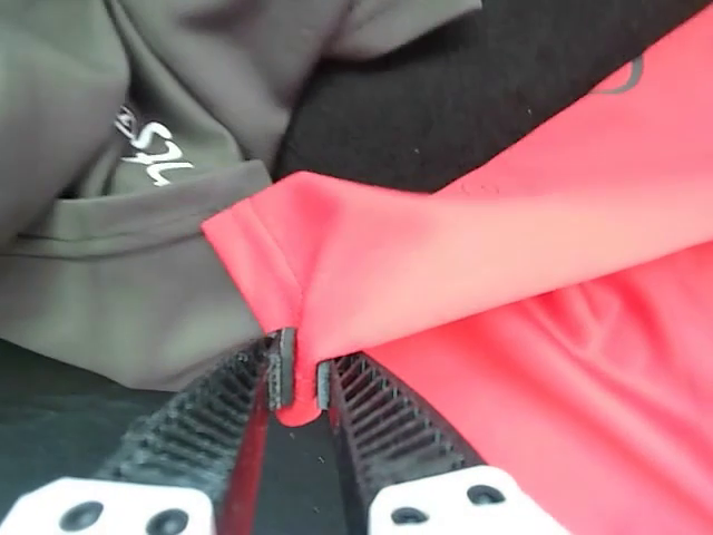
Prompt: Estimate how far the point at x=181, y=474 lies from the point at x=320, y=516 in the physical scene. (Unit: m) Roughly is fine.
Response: about 0.17 m

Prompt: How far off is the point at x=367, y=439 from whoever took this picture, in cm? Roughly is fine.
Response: about 9 cm

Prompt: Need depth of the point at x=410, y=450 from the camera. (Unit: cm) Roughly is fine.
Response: about 9 cm

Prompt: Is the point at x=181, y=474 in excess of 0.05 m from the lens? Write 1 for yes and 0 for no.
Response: 1

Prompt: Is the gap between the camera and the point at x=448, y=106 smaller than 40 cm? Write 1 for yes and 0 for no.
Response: 1

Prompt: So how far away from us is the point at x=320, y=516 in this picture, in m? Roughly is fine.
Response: about 0.23 m

